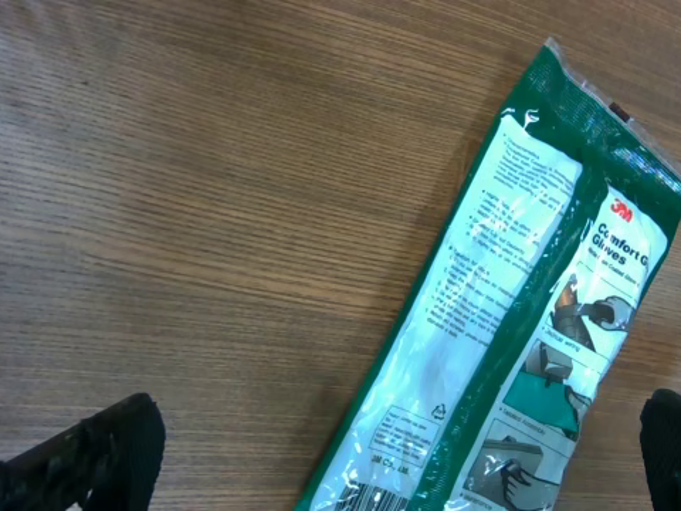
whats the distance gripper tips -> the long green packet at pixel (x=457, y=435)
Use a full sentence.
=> The Euclidean distance from the gripper fingertips to the long green packet at pixel (x=457, y=435) is 0.145 m.
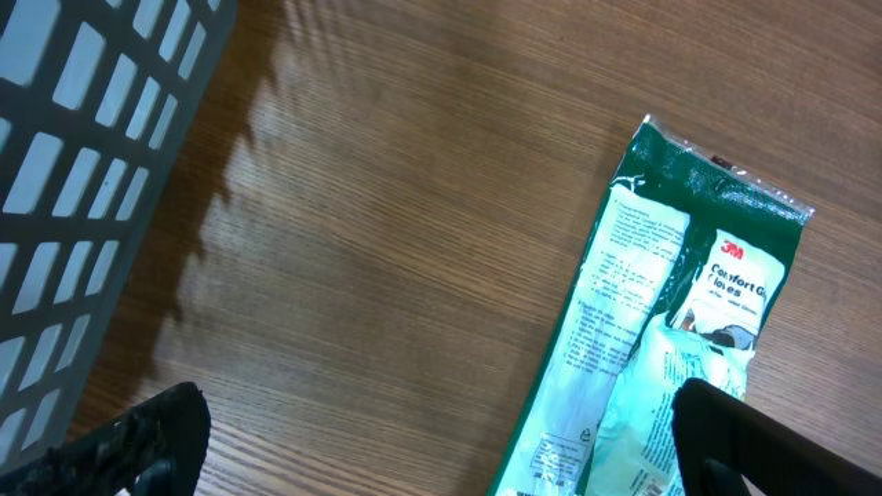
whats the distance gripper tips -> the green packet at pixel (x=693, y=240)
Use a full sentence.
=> The Euclidean distance from the gripper fingertips to the green packet at pixel (x=693, y=240) is 0.245 m.
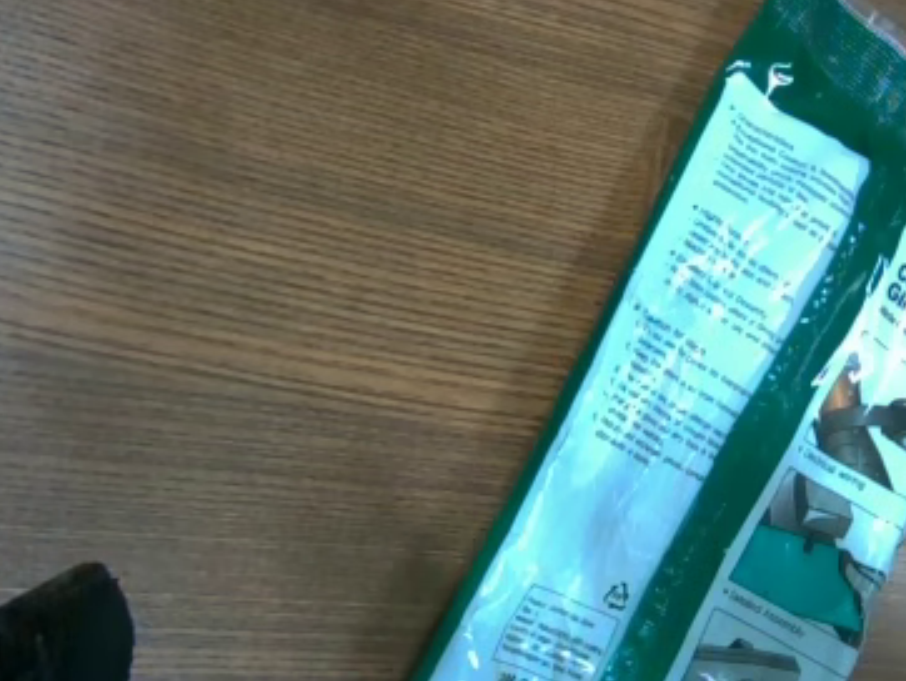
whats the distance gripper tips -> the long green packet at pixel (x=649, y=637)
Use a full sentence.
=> The Euclidean distance from the gripper fingertips to the long green packet at pixel (x=649, y=637) is 0.145 m.
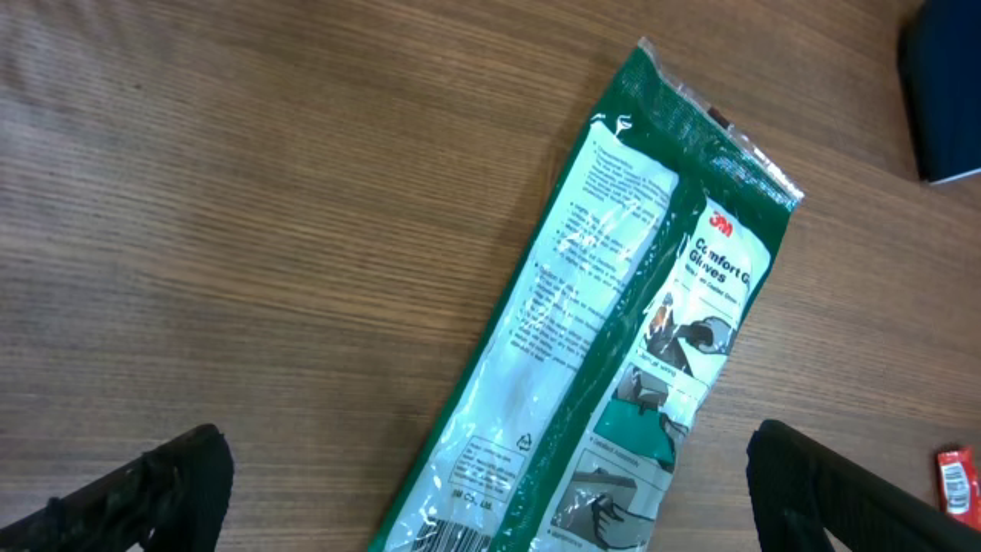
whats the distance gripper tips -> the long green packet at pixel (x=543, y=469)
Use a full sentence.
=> The Euclidean distance from the gripper fingertips to the long green packet at pixel (x=543, y=469) is 0.144 m.
